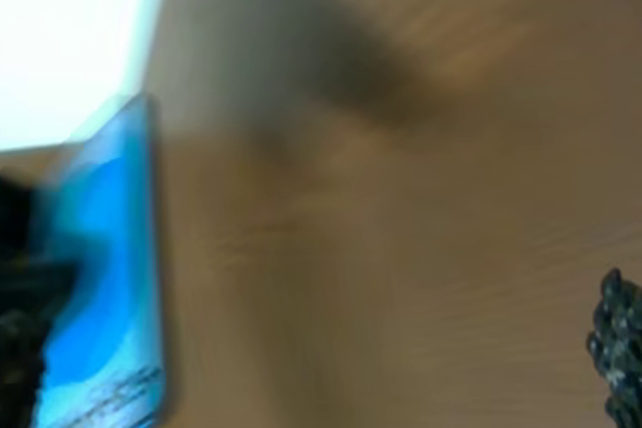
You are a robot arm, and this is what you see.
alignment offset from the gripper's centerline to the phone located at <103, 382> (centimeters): left: 7.2, down: 9.4
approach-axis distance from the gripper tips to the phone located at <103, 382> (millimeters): 76
